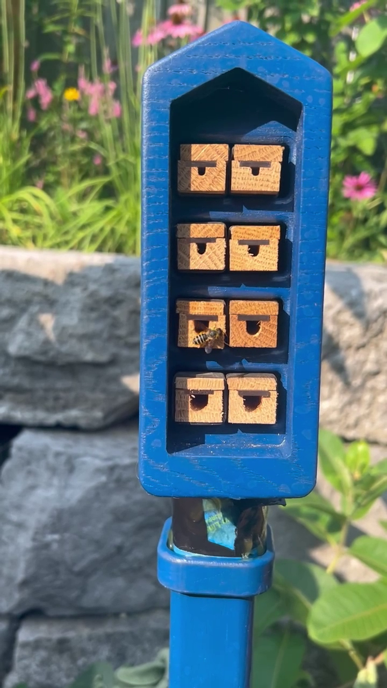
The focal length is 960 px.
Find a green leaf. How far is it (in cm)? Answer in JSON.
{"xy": [334, 461], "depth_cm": 70.3}
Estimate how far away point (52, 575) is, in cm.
74.1
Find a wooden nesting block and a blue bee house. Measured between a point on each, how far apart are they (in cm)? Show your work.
Wooden nesting block: pixel (256, 169), depth ~ 42.9 cm
Blue bee house: pixel (232, 265), depth ~ 43.6 cm
Offset in the image plane ~ 4.4 cm
Depth offset = 43.6 - 42.9 = 0.7 cm
Distance = sqrt(offset in the image plane**2 + depth offset**2) = sqrt(4.4**2 + 0.7**2) = 4.5 cm
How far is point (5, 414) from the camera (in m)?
0.756
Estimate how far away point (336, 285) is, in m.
0.729
